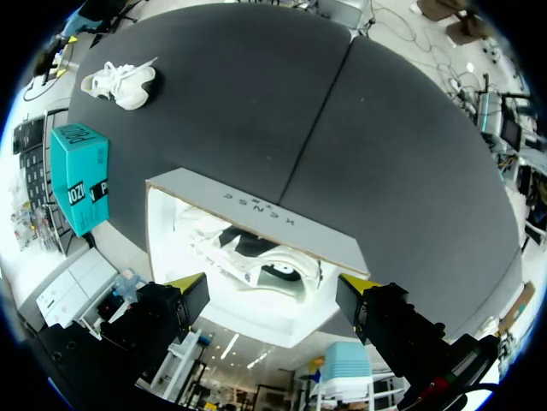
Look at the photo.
Question: How far is point 277,305 away from the white shoebox near 257,210?
Answer: Roughly 0.163 m.

Question: How far off is point 197,145 from point 406,268?
Answer: I'd say 0.521 m.

Question: What is the depth value of point 406,268?
Answer: Approximately 0.323 m.

Question: What's the camera's distance to the white shoebox near 257,210?
Answer: The camera is 0.278 m from the white shoebox near 257,210.

Question: What's the z-distance of point 330,243 from the camera?
Answer: Its depth is about 0.267 m.

Question: Seen from the camera, which is farther off, point 370,219 or point 247,218?
Answer: Looks like point 370,219.

Question: Give me the direct distance from point 247,218 to point 370,219.
Answer: Best guess: 0.221 m.

Question: From where this photo was taken, how far away is point 277,305?
Answer: Somewhere near 0.275 m.

